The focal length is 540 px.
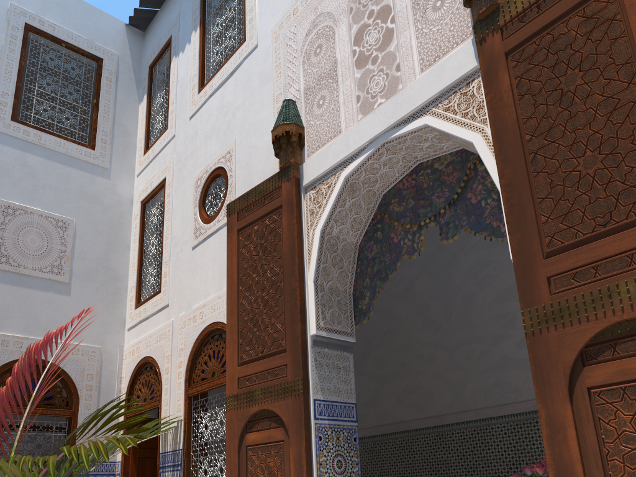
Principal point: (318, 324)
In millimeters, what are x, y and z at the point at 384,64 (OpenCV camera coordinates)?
(302, -1189, 2487)

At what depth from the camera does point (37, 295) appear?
402 cm

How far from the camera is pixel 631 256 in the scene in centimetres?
148

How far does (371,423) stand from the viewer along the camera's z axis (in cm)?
532

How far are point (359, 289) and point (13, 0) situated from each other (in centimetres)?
408

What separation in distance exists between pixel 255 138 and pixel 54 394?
2324mm

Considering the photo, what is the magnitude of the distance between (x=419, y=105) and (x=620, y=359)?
1332 mm

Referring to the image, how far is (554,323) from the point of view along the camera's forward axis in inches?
63.0

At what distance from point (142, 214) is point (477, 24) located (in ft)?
10.7

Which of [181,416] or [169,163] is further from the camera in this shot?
[169,163]

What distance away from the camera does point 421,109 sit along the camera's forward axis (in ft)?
7.41

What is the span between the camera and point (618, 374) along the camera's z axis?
1463 millimetres

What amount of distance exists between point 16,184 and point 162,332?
1657 mm

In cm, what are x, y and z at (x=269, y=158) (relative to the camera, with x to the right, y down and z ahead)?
(-28, -95, 313)

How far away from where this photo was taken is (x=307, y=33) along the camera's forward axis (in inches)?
119

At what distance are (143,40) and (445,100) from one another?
4.25m

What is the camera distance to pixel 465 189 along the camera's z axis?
7.81 feet

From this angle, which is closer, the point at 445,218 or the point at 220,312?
the point at 445,218

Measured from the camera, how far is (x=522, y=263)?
1718 mm

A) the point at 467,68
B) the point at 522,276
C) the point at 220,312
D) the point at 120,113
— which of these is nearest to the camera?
the point at 522,276

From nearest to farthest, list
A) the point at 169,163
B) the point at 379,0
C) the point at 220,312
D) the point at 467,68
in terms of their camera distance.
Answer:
the point at 467,68
the point at 379,0
the point at 220,312
the point at 169,163

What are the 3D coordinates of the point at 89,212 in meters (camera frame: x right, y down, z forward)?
(-1.87, -0.92, 4.46)

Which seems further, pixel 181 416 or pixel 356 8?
pixel 181 416
